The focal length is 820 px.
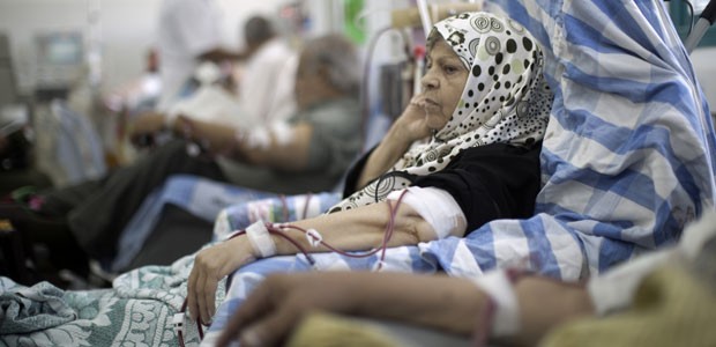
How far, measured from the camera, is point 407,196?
1.59 m

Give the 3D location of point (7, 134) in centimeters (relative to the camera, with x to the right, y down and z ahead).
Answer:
(-150, -17, 350)

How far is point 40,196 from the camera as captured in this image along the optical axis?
2945mm

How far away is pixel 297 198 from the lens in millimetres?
2209

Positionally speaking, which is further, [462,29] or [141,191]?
[141,191]

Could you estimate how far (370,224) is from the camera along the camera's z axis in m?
1.60

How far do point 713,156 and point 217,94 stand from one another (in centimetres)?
278

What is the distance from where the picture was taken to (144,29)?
8500mm

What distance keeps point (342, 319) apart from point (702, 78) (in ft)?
4.68

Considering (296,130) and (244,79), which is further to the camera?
(244,79)

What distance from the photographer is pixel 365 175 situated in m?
2.16

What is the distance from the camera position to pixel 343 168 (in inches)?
133

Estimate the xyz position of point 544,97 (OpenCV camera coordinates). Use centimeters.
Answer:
(42, -17, 185)

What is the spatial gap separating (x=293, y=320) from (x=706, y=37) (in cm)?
156

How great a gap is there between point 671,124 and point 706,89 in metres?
0.60

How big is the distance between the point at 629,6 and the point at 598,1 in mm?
66

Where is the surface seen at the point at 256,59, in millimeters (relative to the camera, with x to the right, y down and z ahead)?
(-587, -661, 4750)

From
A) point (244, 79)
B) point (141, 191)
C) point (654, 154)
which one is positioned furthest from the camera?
point (244, 79)

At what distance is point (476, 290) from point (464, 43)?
2.94 feet

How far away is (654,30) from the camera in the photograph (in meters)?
1.58

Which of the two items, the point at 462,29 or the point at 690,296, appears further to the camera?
the point at 462,29

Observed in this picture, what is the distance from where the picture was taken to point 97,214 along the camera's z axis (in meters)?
2.99

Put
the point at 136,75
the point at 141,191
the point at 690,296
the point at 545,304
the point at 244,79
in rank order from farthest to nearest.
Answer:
the point at 136,75 → the point at 244,79 → the point at 141,191 → the point at 545,304 → the point at 690,296
